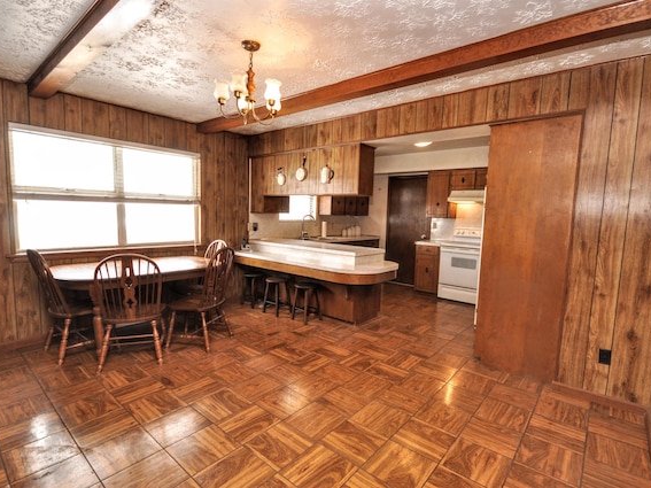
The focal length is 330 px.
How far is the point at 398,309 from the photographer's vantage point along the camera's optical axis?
4489mm

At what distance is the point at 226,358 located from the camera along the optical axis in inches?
113

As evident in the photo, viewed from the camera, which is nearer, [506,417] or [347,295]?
[506,417]

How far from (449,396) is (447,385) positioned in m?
0.16

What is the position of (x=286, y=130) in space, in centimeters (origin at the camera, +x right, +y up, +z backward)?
(-52, 152, -435)

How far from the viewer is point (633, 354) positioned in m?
2.20

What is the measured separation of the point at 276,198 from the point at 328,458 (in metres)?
3.99

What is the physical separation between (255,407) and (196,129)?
3.48 meters

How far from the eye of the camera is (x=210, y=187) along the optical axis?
444cm

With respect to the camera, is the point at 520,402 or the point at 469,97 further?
the point at 469,97

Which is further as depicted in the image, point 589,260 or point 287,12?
point 589,260

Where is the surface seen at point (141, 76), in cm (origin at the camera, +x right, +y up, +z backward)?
(-152, 139, -274)

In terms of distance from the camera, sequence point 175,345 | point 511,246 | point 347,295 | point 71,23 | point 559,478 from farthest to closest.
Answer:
point 347,295, point 175,345, point 511,246, point 71,23, point 559,478

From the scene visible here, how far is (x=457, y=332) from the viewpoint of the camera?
11.9 feet

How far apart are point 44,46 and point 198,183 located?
2091 mm

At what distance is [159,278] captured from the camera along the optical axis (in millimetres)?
2784

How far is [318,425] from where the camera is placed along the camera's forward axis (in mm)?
1999

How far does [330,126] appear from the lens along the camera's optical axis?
12.8ft

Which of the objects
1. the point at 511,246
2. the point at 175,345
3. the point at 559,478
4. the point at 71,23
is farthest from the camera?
the point at 175,345

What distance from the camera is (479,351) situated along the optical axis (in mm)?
2895

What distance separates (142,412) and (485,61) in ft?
10.3

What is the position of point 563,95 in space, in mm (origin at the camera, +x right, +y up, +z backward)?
(1752, 1092, -2347)

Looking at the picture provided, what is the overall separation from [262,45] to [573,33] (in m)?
1.82
